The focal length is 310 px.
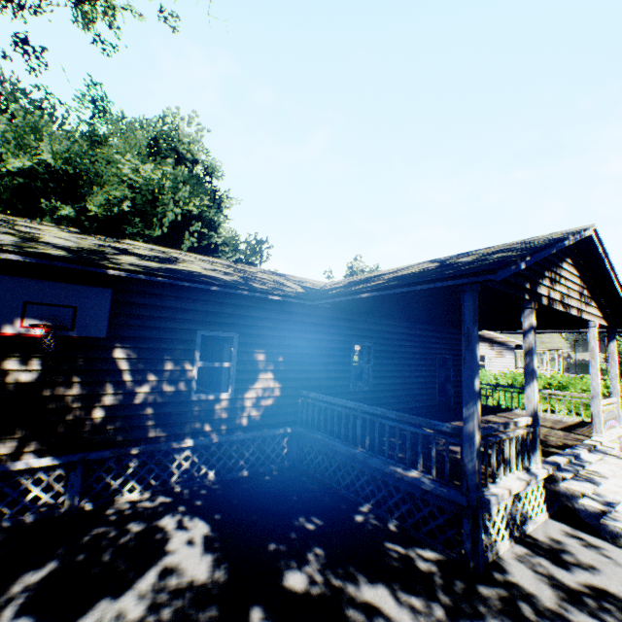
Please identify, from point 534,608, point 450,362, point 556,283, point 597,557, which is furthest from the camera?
point 450,362

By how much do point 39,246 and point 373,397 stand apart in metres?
9.61

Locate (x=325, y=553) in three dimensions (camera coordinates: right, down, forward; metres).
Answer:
(0.23, 3.90, 5.00)

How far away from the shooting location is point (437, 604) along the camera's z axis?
4.10 m

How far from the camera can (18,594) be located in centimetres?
393

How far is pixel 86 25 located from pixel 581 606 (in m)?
25.4

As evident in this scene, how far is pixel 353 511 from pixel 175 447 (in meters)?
4.08

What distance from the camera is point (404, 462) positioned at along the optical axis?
21.3 ft

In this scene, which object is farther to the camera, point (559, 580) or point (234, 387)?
point (234, 387)

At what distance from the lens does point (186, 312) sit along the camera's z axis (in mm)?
7227

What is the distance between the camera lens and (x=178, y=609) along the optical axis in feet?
12.5

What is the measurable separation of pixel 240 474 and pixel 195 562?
10.4 feet

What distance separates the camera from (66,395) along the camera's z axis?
5.84 meters

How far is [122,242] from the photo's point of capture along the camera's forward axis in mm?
10125

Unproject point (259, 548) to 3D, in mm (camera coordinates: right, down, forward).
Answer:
(-844, 3856, 5047)

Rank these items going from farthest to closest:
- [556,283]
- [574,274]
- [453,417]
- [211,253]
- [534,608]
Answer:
[211,253], [453,417], [574,274], [556,283], [534,608]

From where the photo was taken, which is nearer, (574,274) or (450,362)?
(574,274)

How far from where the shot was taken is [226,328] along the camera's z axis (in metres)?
7.79

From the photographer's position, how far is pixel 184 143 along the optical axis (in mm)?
33156

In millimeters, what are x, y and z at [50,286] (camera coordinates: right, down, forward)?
(-4638, -440, 5527)

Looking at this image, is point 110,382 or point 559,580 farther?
point 110,382

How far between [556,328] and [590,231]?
569 centimetres

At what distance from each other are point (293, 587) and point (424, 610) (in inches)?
67.7
